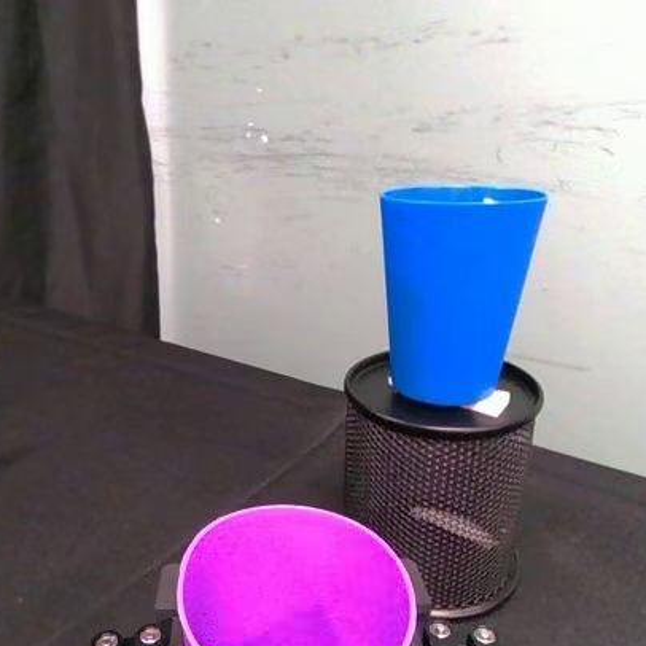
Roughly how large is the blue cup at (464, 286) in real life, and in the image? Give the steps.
Actual size ≈ 9.6 cm
Endpoints: (464, 185), (464, 406)
Size in pixels = 406 − 185 = 221 px
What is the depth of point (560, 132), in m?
0.62
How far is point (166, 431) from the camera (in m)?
0.46
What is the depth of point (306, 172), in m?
0.81
